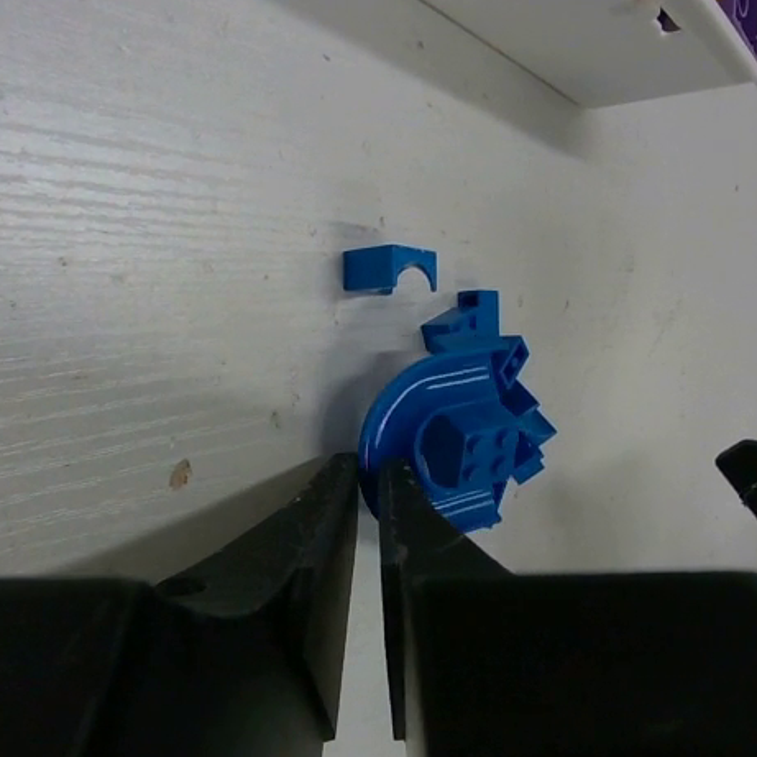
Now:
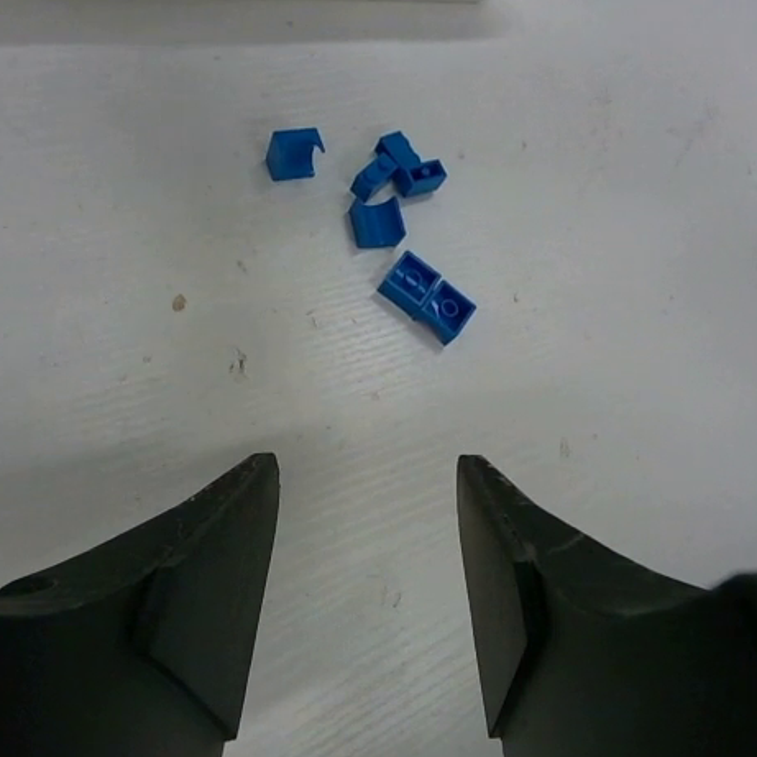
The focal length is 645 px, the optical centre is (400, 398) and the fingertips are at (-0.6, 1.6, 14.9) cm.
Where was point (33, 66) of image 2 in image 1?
out of view
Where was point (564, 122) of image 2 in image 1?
[599, 284]
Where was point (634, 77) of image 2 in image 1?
[652, 248]
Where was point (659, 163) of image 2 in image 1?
[641, 351]
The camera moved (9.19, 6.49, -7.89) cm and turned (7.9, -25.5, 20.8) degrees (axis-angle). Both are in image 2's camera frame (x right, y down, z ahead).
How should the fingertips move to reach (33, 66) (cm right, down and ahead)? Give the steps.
In image 1: out of view, so can't triangulate
Estimated depth ≈ 20.5 cm
Right of the camera ≈ -11.8 cm
Down from the camera ≈ -10.7 cm
Offset = (right, down, depth) - fingertips = (-11.8, -10.7, 20.5) - (-0.6, 1.6, 14.9) = (-11.2, -12.3, 5.6) cm
Between the fingers? no
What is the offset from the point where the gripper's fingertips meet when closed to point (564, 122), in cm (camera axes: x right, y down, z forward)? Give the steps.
In image 1: (599, 284)
Lens distortion: small
With the camera's turn undone = (599, 284) rotated by (-7.9, 25.5, -20.8) degrees = (916, 217)
Shift in x = 916 - 564 = 352 px
Pixels from centre = 916 - 400 = 516 px
Depth = (focal length · move right - pixels from centre · move ahead) / shift = (645 · 9.19 - 516 · (-7.89)) / 352 = (5927.55 - (-4071.24)) / 352 = 9998.79 / 352 = 28.4 cm
Right of the camera ≈ 7.3 cm
Down from the camera ≈ -12.3 cm
Offset = (right, down, depth) - fingertips = (7.3, -12.3, 28.4) - (-0.6, 1.6, 14.9) = (7.9, -13.9, 13.5) cm
Between the fingers? no
